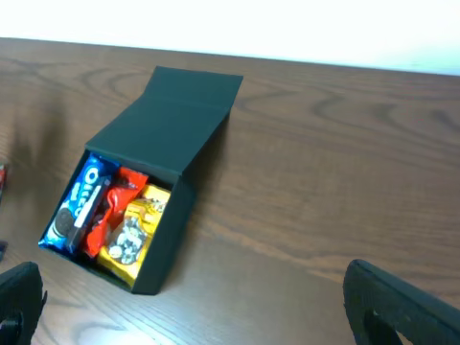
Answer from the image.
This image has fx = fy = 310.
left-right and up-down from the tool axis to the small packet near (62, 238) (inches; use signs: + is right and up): (-7.9, -9.0)
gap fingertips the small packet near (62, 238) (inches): 17.6
